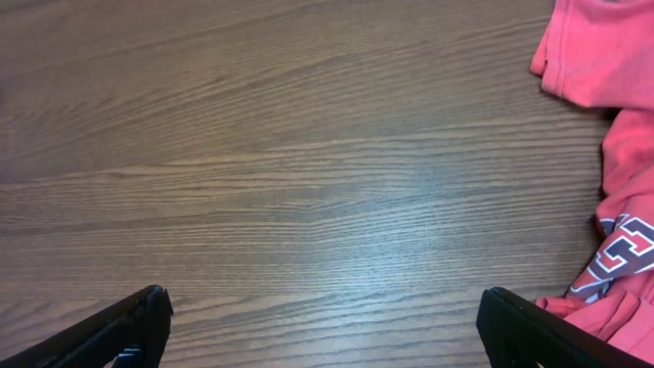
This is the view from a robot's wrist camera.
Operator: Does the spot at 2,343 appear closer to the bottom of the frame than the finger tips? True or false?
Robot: True.
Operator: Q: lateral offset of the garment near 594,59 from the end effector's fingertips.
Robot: It's 265mm to the right.
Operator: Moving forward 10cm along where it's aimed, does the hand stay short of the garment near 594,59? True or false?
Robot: true
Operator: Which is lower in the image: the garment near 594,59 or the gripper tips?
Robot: The gripper tips are lower in the image.
